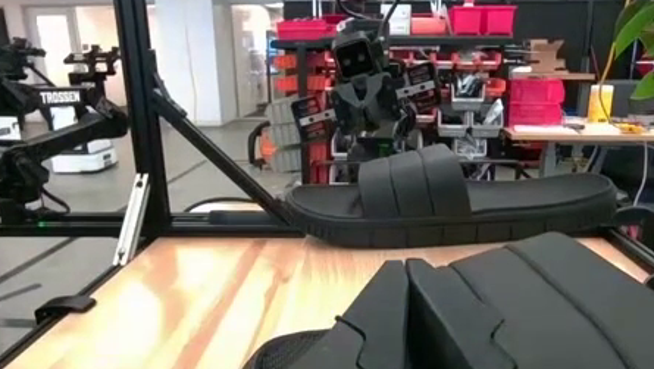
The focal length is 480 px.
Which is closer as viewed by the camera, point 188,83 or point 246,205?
point 246,205

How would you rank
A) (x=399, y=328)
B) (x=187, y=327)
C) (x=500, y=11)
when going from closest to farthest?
(x=399, y=328) → (x=187, y=327) → (x=500, y=11)

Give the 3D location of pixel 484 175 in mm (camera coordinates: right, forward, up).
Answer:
(729, 2140, 41)

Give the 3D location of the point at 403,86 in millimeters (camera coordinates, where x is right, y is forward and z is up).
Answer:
(95, 581, 121)

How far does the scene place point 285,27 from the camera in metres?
2.381

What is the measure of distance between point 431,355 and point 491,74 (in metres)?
2.159

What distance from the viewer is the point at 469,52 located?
2025 millimetres

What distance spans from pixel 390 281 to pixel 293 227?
2.169 ft

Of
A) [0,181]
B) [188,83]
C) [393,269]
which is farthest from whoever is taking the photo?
[188,83]

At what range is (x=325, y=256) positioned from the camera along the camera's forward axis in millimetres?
673

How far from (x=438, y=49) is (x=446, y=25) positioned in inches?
4.10

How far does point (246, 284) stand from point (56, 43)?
4.520 meters

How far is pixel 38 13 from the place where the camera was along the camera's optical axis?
14.111 ft

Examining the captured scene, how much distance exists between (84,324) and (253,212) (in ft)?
1.047

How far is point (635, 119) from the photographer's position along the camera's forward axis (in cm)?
217.5

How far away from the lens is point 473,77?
6.557 feet

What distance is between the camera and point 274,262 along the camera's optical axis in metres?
0.665

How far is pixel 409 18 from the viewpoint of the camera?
6.727ft

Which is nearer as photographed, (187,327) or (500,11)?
(187,327)

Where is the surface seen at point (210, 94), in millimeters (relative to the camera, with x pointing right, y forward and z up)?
(-1140, 4791, 887)

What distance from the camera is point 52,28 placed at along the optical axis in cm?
429.5

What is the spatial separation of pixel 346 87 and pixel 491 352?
0.529m
